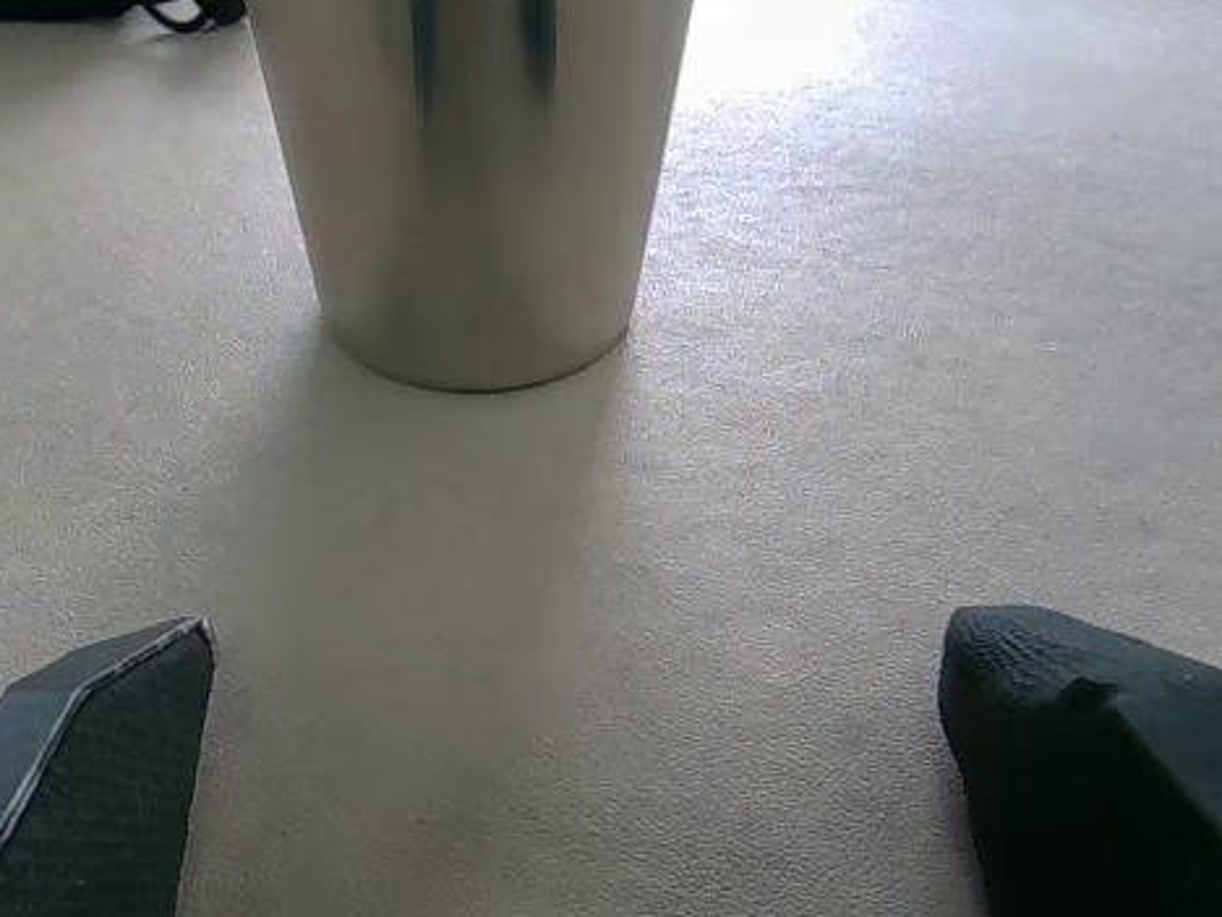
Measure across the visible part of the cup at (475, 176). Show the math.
Real span: about 4.6 cm
Opposite edges: (288, 176), (659, 176)
Span in the image = 659 - 288 = 371 px
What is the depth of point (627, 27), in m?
0.108
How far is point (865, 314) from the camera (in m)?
0.149
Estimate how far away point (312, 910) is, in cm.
9.0
